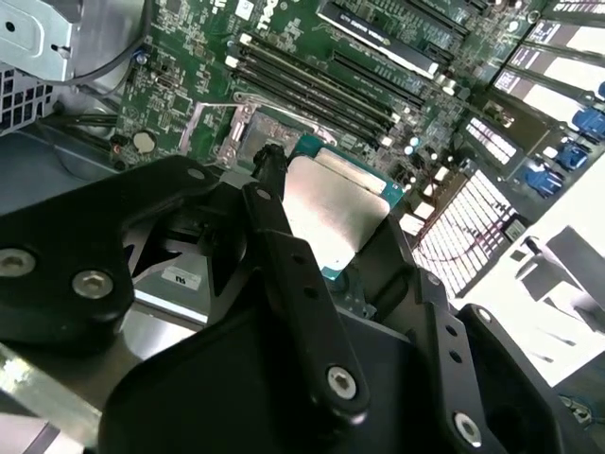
Prompt: How far is point (475, 78) from point (579, 173) (m)? A rough figure will do. Reply in plain English.
Response: Point (475, 78) and point (579, 173) are 0.15 m apart.

Prompt: Tell me the distance from the camera to point (560, 308). Use m. A rough figure will do. Reply in plain English.
Response: In this image, the depth of point (560, 308) is roughly 0.47 m.

Prompt: Find the difference in distance from the camera, point (57, 45) versus point (241, 254). Use m. A rough figure will do. Reply in plain English.
Response: The additional distance from the camera to point (57, 45), beyond point (241, 254), is 0.14 m.

